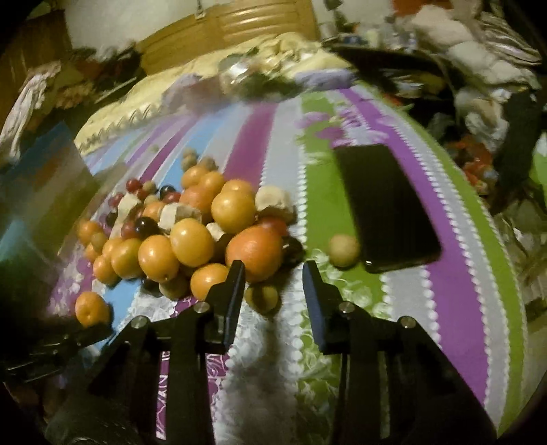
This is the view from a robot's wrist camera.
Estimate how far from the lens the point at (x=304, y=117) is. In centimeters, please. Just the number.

33.3

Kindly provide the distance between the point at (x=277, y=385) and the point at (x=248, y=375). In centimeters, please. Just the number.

2.2

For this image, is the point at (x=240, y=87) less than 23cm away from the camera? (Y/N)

N

